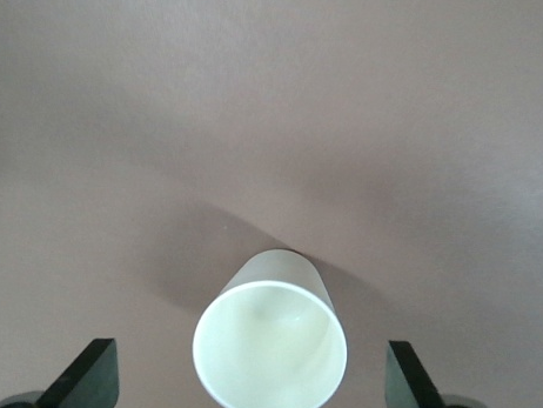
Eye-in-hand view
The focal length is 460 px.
Query: Is the cup to your left, gripper-wise?
Result: no
Query: Tool frame: the cup's up/down offset from the tool axis?
Result: down 46 mm
Query: Estimate how much forward motion is left before the fingertips draw even with the cup.
Result: ~79 mm
